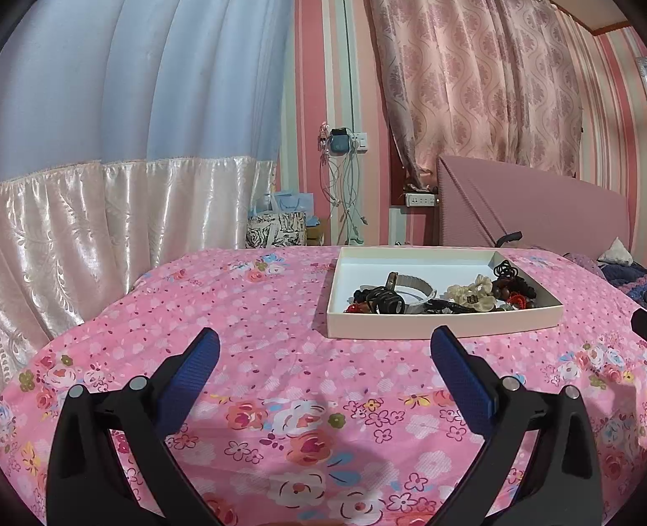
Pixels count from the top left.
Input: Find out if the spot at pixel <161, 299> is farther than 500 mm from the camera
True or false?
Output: False
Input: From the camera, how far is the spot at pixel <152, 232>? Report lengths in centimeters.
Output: 48.5 cm
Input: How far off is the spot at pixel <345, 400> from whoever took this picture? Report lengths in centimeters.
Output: 19.7 cm
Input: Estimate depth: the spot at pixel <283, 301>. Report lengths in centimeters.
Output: 36.7 cm
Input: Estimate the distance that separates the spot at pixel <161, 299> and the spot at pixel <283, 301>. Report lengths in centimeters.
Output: 19.0 cm
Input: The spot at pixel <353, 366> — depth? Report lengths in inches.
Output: 9.4 in
